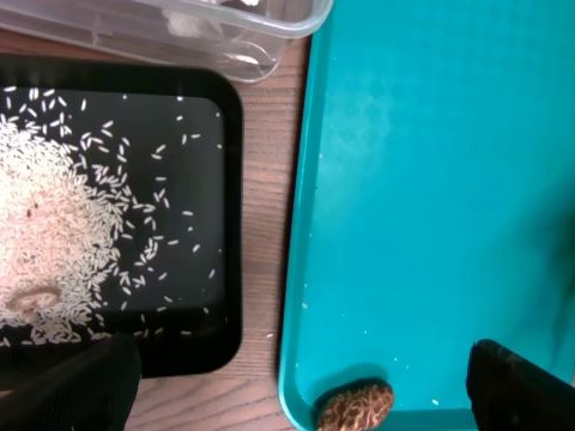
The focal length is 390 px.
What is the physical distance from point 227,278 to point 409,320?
0.15 meters

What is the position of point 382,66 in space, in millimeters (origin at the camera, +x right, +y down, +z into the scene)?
(70, -110, 283)

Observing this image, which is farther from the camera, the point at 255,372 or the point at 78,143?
the point at 255,372

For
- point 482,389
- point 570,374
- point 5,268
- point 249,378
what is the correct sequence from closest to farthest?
point 482,389 < point 5,268 < point 249,378 < point 570,374

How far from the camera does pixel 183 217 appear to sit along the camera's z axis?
0.27m

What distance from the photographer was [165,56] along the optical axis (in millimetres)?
254

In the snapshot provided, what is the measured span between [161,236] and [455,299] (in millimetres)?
236

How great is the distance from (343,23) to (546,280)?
0.28 metres

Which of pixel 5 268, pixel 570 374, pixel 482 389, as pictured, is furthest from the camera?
pixel 570 374

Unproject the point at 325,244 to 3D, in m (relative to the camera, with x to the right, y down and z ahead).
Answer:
(0.028, 0.022, 0.289)

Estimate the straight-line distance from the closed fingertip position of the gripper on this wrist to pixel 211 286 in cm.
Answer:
19.1

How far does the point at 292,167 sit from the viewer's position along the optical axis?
0.28 metres

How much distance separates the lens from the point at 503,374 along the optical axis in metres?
0.08

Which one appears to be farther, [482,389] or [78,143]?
[78,143]

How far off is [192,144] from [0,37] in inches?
4.98

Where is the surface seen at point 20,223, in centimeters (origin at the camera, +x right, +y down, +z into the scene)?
(-16.6, 0.5, 24.8)

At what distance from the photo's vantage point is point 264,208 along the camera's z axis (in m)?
0.28

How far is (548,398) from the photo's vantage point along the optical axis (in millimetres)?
64

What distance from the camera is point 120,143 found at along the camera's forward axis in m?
0.26

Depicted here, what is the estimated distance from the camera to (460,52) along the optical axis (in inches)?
11.52

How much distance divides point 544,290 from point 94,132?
0.38 m

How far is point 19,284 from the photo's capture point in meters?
0.25

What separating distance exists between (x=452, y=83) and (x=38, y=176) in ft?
0.97

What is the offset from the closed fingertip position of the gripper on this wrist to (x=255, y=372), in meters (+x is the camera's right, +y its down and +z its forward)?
(-0.027, 0.084, 0.197)

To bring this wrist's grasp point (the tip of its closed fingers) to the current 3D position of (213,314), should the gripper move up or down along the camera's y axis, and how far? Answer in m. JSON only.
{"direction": "down", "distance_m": 0.036}

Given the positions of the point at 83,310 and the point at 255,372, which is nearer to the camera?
the point at 83,310

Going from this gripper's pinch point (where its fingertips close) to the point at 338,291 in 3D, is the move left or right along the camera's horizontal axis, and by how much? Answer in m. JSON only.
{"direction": "right", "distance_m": 0.035}
